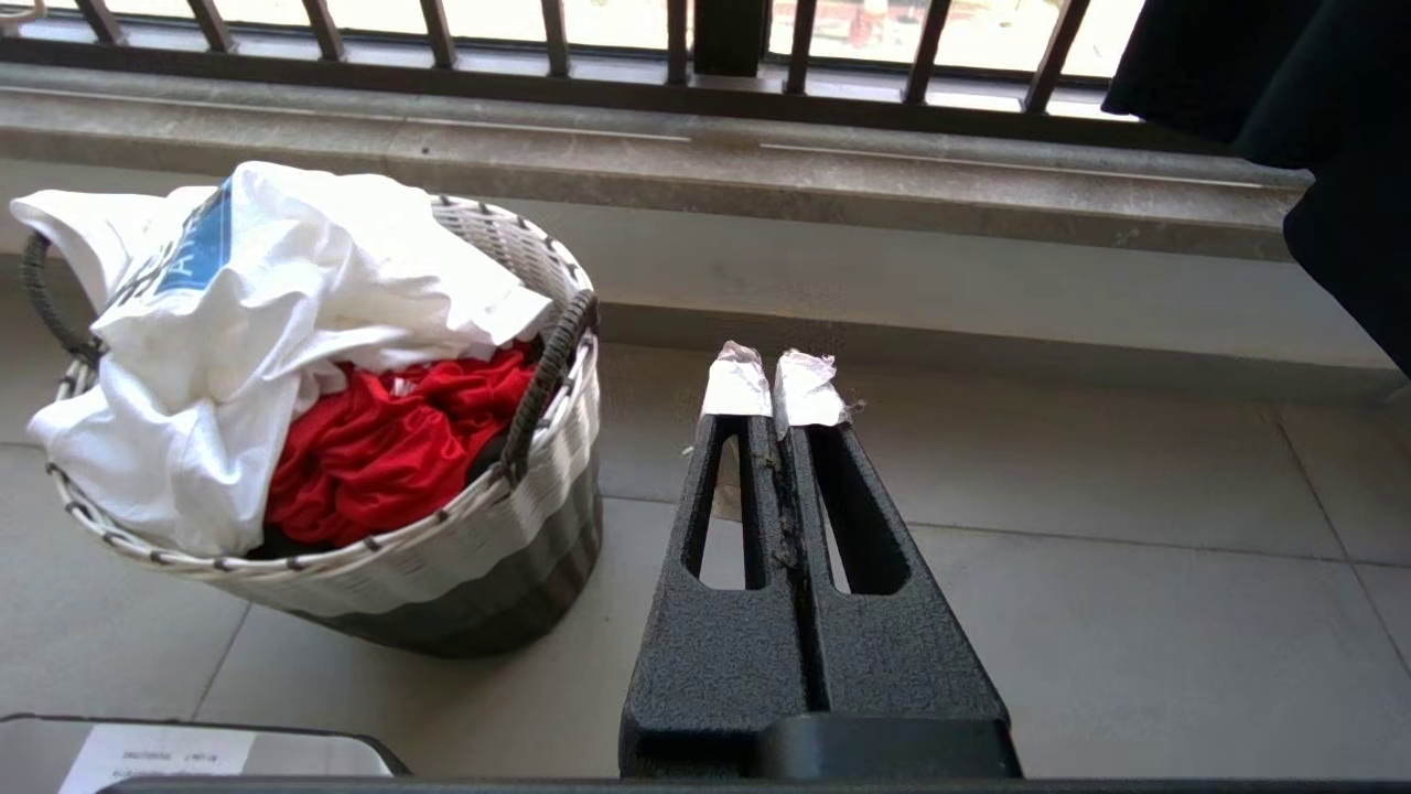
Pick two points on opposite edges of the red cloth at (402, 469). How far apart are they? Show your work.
True size ≈ 9.9 cm
Edge pixels: (392, 373), (408, 523)
Apparent size = √((408 − 392)² + (523 − 373)²) = 151 px
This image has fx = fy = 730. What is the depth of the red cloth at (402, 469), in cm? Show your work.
Distance from the camera = focal length × true size ÷ apparent size = 730 × 9.9 ÷ 151 = 47.9 cm
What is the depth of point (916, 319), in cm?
89.5
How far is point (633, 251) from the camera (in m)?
0.85
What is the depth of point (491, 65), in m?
0.78
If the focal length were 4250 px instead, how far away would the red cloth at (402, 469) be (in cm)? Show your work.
Distance from the camera = focal length × true size ÷ apparent size = 4250 × 9.9 ÷ 151 = 278.6 cm
